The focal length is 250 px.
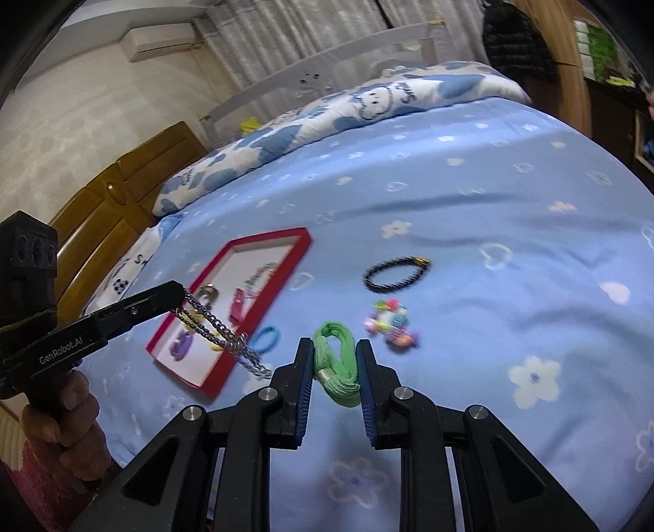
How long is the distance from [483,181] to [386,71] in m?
1.321

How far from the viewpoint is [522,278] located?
193mm

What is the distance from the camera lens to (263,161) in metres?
1.030

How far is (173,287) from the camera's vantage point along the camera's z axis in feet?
0.493

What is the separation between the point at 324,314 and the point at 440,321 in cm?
12.7

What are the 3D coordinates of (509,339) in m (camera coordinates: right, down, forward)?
(0.142, 0.047, 0.161)

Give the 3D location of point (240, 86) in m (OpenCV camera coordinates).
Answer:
(-0.892, -1.899, 1.805)

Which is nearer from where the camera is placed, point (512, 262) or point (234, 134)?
point (512, 262)

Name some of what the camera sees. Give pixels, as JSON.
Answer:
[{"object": "green hair tie", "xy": [337, 368]}, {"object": "wooden headboard", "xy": [110, 196]}]

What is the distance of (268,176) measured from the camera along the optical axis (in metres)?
0.850

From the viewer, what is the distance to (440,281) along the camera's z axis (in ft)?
0.801

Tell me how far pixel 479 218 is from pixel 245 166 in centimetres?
108.5

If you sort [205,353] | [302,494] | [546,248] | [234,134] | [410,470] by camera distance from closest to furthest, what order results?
[410,470] → [302,494] → [546,248] → [205,353] → [234,134]

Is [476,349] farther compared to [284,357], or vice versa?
[284,357]

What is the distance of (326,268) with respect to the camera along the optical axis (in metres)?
0.344

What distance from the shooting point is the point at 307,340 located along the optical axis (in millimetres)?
121

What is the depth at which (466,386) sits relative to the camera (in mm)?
156

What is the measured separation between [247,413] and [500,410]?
0.163m
